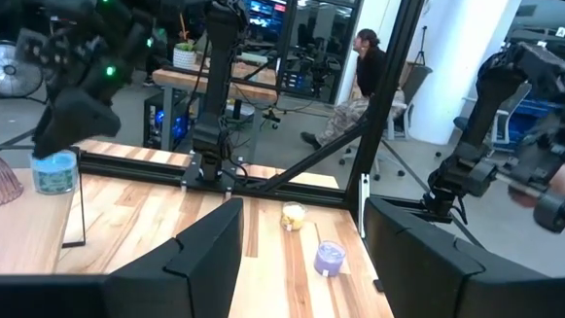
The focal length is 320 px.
Q: Can you tell me which is farther away, the spot at (177, 170) or the spot at (375, 232)?
A: The spot at (177, 170).
Q: Is it the spot at (105, 27) or the spot at (359, 17) that's farther from the camera?
A: The spot at (359, 17).
Q: Looking at this photo, what's the depth of the spot at (148, 227), in millimeters?
A: 638 millimetres.
Q: Quick one: depth of the spot at (206, 118), in millimeters?
A: 701 millimetres.
Q: Need depth of the spot at (54, 7) from the camera. [millimeters]
A: 323 millimetres.
